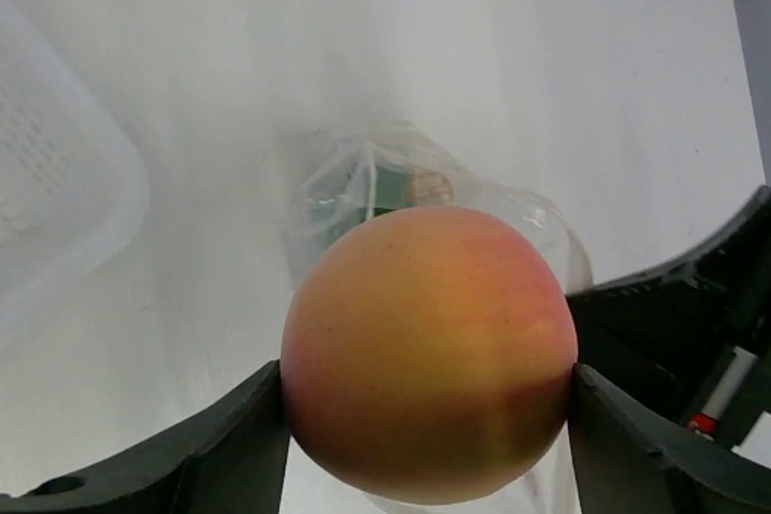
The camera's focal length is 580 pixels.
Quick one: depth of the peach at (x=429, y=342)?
~11.7 centimetres
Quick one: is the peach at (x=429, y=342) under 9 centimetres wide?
yep
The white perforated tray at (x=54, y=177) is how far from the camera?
~34.4 centimetres
